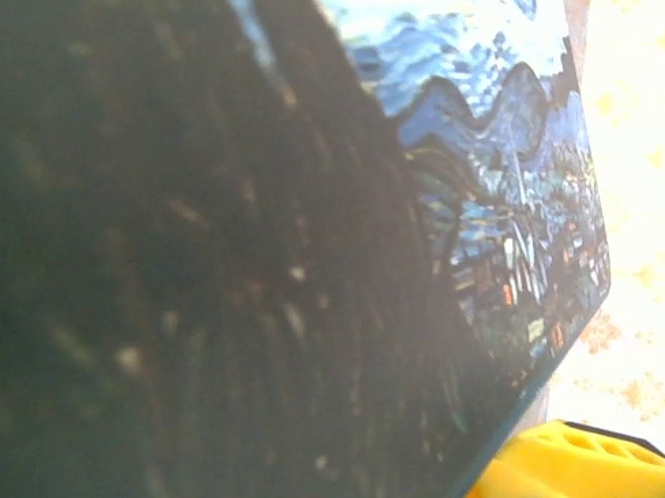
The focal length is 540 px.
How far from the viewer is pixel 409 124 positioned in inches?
2.60

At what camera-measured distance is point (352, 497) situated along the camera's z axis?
5.2 centimetres

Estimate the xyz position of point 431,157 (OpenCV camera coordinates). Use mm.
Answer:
(13, -12, 69)

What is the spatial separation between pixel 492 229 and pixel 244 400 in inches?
1.96

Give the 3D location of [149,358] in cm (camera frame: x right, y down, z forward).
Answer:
(-1.4, 0.8, 3.9)

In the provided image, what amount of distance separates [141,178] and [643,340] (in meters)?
0.715

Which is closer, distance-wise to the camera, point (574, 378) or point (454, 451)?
point (454, 451)

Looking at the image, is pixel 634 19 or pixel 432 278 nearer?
pixel 432 278

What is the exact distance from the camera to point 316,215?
5.3 cm

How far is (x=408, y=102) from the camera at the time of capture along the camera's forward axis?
0.066 metres

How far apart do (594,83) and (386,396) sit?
743 millimetres

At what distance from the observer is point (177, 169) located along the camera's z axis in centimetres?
4.3

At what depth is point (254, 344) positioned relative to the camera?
0.046 metres

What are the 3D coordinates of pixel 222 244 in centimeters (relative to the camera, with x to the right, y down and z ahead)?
(-0.9, 0.0, 4.5)

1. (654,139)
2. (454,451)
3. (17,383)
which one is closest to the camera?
(17,383)

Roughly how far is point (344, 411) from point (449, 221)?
0.099 ft

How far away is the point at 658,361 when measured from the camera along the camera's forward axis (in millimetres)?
625

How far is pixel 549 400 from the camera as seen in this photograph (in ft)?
2.243

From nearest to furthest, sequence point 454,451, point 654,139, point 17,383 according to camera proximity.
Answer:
1. point 17,383
2. point 454,451
3. point 654,139

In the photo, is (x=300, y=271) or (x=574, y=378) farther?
(x=574, y=378)

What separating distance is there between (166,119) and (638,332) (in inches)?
28.05

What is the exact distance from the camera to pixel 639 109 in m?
0.654
